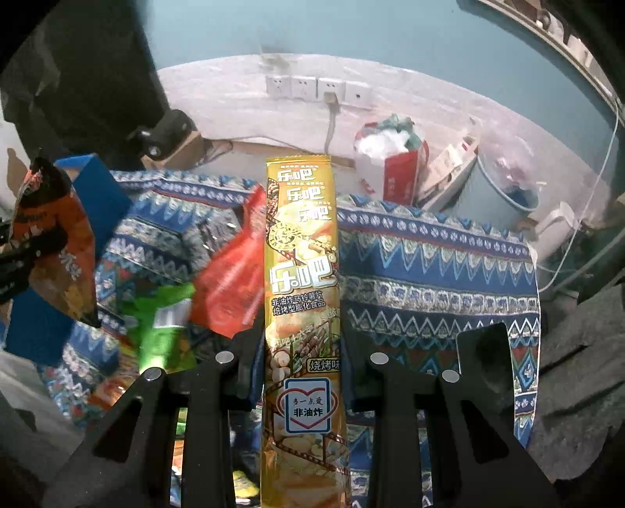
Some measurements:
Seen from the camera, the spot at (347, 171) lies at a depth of 83.6 centimetres.
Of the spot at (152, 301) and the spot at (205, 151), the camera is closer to the spot at (152, 301).
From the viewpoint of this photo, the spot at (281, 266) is 10.8 centimetres away.
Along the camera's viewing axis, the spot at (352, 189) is 80.4 centimetres out.
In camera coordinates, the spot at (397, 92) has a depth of 54.4 centimetres.
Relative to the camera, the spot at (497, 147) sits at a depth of 42.2 centimetres.
